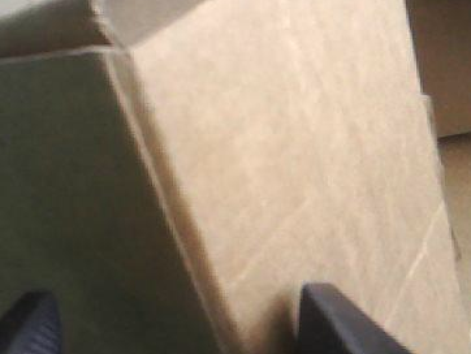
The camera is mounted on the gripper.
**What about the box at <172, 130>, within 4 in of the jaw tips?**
Yes

